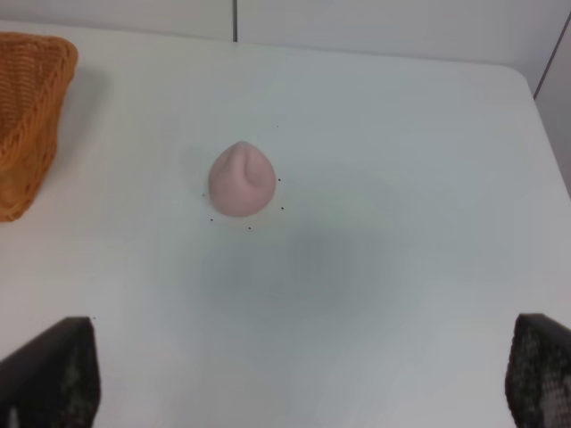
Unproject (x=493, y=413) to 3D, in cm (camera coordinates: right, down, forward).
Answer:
(14.6, 13.6, 37.7)

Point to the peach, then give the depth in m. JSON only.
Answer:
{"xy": [242, 178], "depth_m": 0.474}

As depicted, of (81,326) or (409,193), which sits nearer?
(81,326)

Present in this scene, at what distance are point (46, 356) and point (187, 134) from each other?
49.0 centimetres

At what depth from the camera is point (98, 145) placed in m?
0.56

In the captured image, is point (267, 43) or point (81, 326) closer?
point (81, 326)

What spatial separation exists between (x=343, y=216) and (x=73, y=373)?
0.40 meters

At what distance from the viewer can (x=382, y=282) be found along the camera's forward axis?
0.45m

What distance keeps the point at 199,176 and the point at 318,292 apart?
17.7 centimetres

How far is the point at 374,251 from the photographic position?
46.8 cm

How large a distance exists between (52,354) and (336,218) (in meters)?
0.40

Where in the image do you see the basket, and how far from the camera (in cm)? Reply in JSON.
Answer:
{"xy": [27, 117], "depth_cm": 45.0}

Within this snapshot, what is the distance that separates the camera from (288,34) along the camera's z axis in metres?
0.68

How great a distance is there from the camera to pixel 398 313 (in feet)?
1.41

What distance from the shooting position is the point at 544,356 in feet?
0.37

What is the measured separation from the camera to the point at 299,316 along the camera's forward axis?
0.43 m

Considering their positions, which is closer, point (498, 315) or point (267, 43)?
point (498, 315)

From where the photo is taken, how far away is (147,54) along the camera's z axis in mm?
673

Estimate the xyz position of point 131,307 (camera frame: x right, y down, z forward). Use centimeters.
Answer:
(-12.2, 7.2, 43.5)
